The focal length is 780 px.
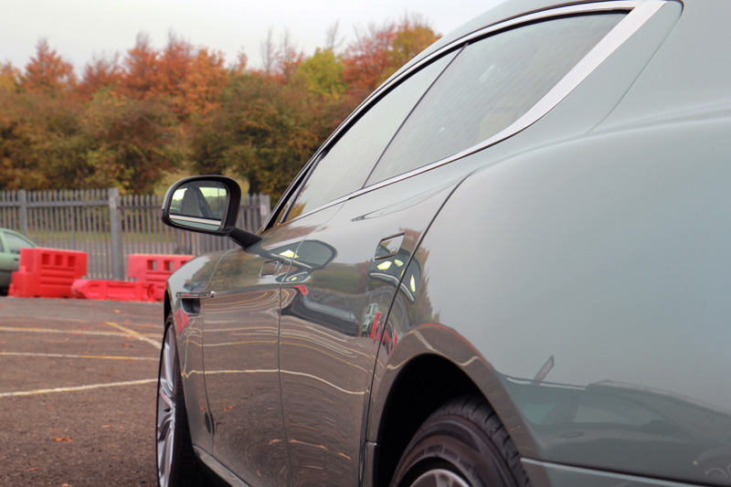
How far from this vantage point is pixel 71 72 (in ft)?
234

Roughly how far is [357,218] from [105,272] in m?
17.8

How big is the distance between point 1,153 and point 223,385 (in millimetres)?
49801

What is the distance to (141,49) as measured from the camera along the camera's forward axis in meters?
70.1

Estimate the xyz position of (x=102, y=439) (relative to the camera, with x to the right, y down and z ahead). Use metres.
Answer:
(-1.60, 1.19, 4.75)

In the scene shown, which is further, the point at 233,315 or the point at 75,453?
the point at 75,453

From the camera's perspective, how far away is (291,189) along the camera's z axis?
3.17m

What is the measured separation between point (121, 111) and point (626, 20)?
45731 mm

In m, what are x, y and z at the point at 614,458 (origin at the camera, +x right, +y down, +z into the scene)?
(0.35, 0.30, 1.09)

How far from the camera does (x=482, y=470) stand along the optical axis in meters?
1.30

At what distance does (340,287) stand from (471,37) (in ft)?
2.78

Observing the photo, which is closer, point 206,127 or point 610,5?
point 610,5

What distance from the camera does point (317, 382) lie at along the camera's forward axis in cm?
195

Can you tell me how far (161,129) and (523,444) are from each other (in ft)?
151

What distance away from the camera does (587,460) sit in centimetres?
112

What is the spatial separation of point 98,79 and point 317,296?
76.3m

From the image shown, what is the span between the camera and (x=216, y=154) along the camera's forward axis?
156 feet

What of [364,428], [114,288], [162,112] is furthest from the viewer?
[162,112]

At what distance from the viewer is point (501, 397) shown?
1243 mm

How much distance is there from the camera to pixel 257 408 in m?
2.44

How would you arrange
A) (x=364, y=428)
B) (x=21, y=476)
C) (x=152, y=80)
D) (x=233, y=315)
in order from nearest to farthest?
(x=364, y=428) → (x=233, y=315) → (x=21, y=476) → (x=152, y=80)

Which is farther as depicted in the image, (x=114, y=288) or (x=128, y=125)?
(x=128, y=125)

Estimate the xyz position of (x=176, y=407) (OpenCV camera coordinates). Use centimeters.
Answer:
(-83, 73, 344)
